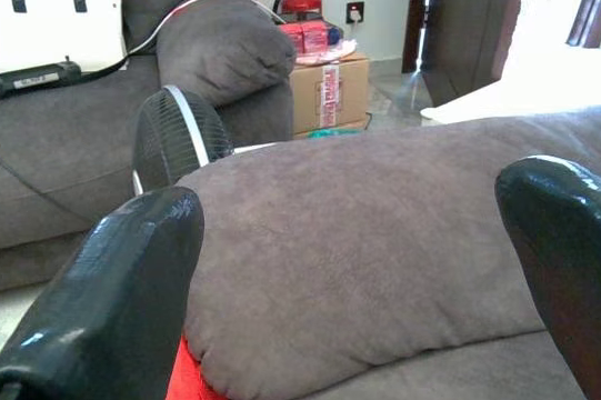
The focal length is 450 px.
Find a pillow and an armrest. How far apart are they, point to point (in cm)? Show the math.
Pillow: at (222, 50), depth ≈ 88.3 cm
Armrest: at (143, 261), depth ≈ 6.8 cm
Offset in the image plane ≈ 36.5 cm
Depth offset = 88.3 − 6.8 = 81.5 cm
Straight-line distance = √(offset in the image plane² + depth offset²) = √(36.5² + 81.5²) = 89.3 cm
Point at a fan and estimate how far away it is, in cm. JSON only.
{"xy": [183, 137], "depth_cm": 65.8}
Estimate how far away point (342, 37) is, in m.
1.279
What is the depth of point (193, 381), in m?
0.425
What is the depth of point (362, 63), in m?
1.210
